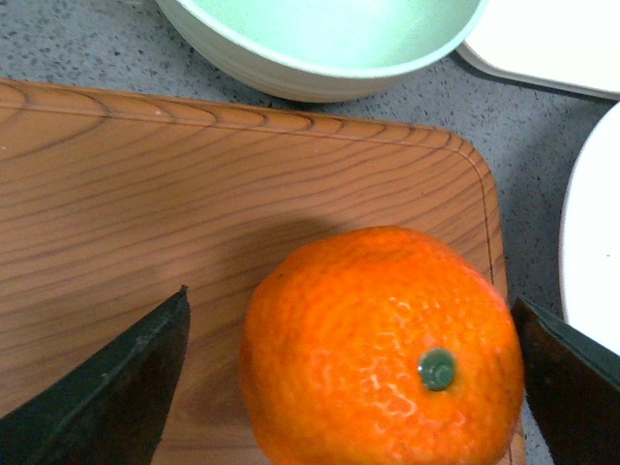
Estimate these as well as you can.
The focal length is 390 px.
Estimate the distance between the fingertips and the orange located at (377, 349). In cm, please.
~2.4 centimetres.
